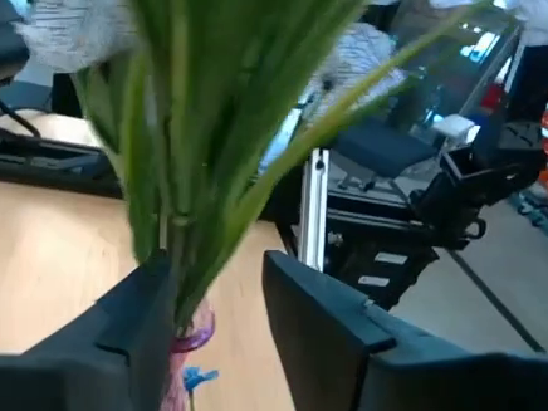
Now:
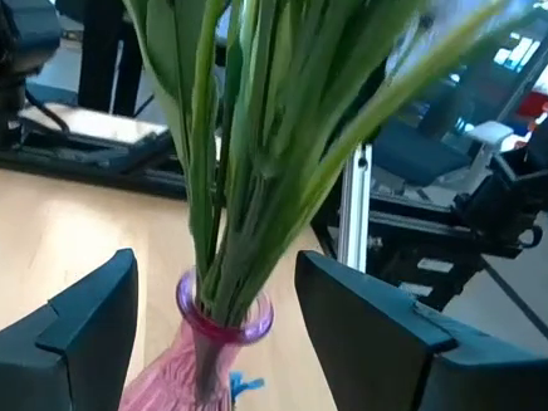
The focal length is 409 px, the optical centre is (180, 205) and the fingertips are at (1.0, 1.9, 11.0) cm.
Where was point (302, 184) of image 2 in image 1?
[224, 221]
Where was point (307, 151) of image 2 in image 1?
[217, 203]
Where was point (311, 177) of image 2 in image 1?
[230, 215]
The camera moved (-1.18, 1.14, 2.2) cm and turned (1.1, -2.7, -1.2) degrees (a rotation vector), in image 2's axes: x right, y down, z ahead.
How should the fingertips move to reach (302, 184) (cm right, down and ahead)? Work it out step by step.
Match in image 1: (224, 221)
Lens distortion: small
With the camera's turn undone = (224, 221) rotated by (-1.1, 2.7, 1.2) degrees = (243, 230)
Shift in x = 243 − 302 = -59 px
Pixels from centre = 243 − 180 = 63 px
Depth = (focal length × move right − pixels from centre × move ahead) ÷ shift = (409 × (-1.18) − 63 × 2.2) ÷ (-59) = (-482.62 − 138.6) ÷ (-59) = -621.22 ÷ (-59) = 10.5 cm
Right of the camera = (x − centre x) × depth ÷ focal length = (302 − 180) × 10.5 ÷ 409 = 3.1 cm
Down from the camera = (y − centre y) × depth ÷ focal length = (184 − 205) × 10.5 ÷ 409 = -0.5 cm
Offset = (right, down, depth) − fingertips = (3.1, -0.5, 10.5) − (1.0, 1.9, 11.0) = (2.1, -2.4, -0.5) cm
Between the fingers? no
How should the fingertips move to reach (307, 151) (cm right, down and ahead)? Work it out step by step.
Match in image 1: (217, 203)
Lens distortion: small
With the camera's turn undone = (217, 203) rotated by (-1.1, 2.7, 1.2) degrees = (236, 212)
Shift in x = 236 − 307 = -71 px
Pixels from centre = 236 − 180 = 56 px
Depth = (focal length × move right − pixels from centre × move ahead) ÷ shift = (409 × (-1.18) − 56 × 2.2) ÷ (-71) = (-482.62 − 123.2) ÷ (-71) = -605.82 ÷ (-71) = 8.5 cm
Right of the camera = (x − centre x) × depth ÷ focal length = (307 − 180) × 8.5 ÷ 409 = 2.6 cm
Down from the camera = (y − centre y) × depth ÷ focal length = (151 − 205) × 8.5 ÷ 409 = -1.1 cm
Offset = (right, down, depth) − fingertips = (2.6, -1.1, 8.5) − (1.0, 1.9, 11.0) = (1.6, -3.0, -2.5) cm
Between the fingers? no
